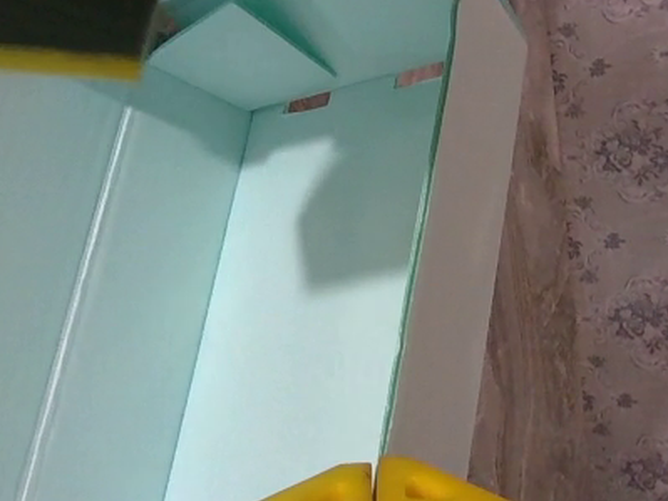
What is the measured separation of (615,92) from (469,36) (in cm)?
34.6

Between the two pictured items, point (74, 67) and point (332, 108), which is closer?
point (74, 67)

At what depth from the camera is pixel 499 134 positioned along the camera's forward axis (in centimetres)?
12.8

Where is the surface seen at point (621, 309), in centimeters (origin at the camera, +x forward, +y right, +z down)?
(44.4, 20.0, 4.1)

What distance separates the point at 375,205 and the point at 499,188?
38 mm

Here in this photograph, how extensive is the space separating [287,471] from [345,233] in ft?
0.196

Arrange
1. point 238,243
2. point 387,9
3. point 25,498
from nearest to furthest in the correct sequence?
point 387,9, point 25,498, point 238,243

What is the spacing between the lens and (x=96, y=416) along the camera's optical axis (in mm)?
177

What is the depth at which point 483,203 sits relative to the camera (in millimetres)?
124

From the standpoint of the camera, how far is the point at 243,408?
176 mm

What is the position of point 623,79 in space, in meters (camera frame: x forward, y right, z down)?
(0.410, 0.186, -0.110)

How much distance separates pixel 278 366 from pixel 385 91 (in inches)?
2.97

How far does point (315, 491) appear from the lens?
8.2 centimetres

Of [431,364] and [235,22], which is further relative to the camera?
[235,22]

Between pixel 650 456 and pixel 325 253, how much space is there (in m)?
0.394

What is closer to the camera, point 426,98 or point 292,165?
point 426,98

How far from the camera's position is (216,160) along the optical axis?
0.198 metres

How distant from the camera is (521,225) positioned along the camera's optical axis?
0.369 m

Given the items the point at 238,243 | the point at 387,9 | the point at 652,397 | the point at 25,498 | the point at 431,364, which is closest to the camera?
the point at 431,364

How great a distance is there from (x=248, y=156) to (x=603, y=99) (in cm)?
30.8

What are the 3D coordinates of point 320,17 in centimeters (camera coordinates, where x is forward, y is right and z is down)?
(15.2, -0.3, -5.4)

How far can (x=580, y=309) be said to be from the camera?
46.3 centimetres

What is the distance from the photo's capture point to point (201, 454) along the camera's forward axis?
182 mm
